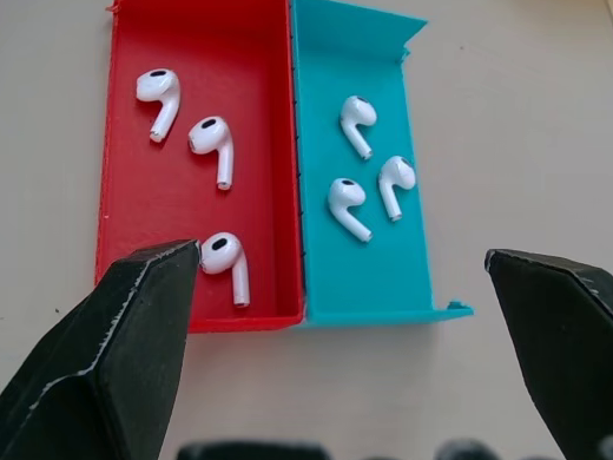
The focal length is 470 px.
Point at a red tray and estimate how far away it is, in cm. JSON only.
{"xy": [213, 28], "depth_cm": 22.5}
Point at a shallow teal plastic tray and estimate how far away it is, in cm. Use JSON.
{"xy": [349, 47], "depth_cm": 24.8}
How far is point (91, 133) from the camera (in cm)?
19.9
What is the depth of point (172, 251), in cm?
8.5
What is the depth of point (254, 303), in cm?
19.4
